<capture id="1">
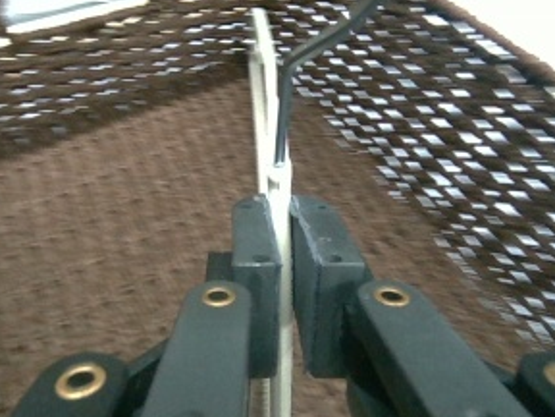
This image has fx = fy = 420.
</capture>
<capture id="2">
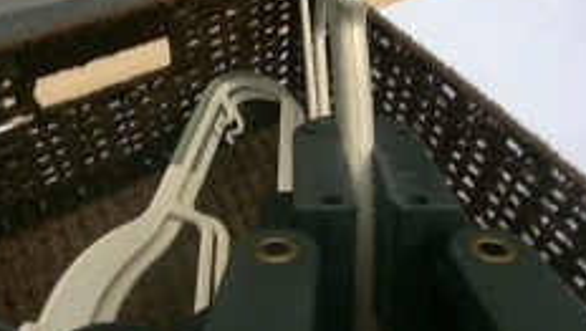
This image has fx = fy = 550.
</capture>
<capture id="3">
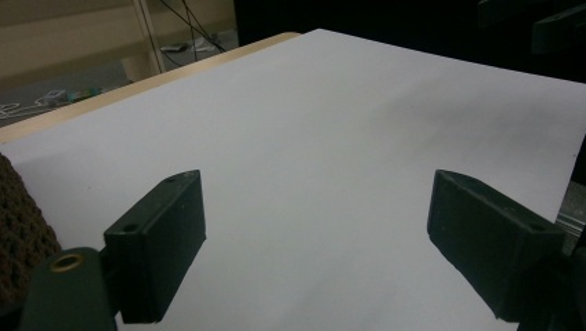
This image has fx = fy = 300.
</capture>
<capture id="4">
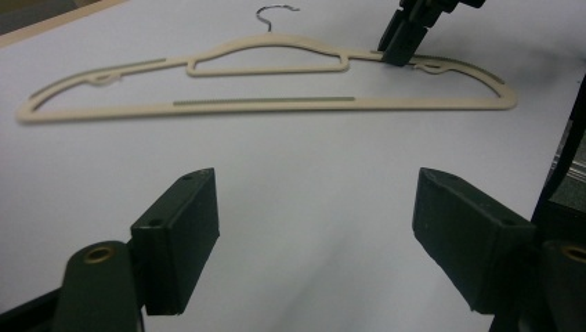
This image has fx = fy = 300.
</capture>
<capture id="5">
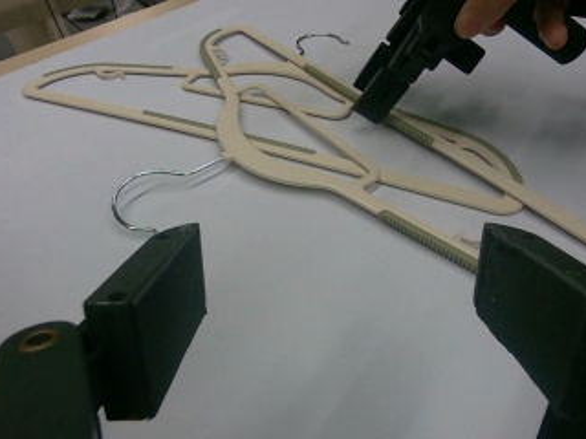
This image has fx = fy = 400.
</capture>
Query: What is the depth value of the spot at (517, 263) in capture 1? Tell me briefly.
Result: About 0.225 meters.
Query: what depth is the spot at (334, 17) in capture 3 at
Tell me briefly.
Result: 1.195 meters, roughly.
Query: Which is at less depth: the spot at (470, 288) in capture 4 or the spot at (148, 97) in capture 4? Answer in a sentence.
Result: The spot at (470, 288) in capture 4 is in front.
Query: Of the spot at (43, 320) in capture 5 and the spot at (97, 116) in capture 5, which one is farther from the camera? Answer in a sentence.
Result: The farther one is the spot at (97, 116) in capture 5.
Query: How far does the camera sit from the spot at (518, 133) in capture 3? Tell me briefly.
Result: Close to 0.354 meters.
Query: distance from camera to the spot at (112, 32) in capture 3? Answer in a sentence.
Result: That's 1.379 meters.
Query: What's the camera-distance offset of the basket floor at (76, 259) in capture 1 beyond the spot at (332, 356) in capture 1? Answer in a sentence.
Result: The gap is 0.132 meters.
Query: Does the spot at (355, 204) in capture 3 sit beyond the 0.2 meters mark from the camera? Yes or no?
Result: yes
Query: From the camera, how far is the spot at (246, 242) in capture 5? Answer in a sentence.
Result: Its depth is about 0.228 meters.
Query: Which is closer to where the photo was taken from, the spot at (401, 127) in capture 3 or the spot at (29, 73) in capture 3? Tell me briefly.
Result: The spot at (401, 127) in capture 3.
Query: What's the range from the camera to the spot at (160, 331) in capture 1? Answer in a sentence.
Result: Its depth is about 0.203 meters.
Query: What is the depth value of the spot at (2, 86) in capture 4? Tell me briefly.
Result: 0.281 meters.
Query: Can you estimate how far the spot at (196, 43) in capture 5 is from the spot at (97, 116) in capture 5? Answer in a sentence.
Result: My estimate is 0.151 meters.
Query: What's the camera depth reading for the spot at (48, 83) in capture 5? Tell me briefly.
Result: Around 0.374 meters.
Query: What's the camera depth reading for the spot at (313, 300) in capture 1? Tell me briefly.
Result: Depth: 0.082 meters.
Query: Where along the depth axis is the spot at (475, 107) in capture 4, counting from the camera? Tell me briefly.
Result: 0.249 meters from the camera.
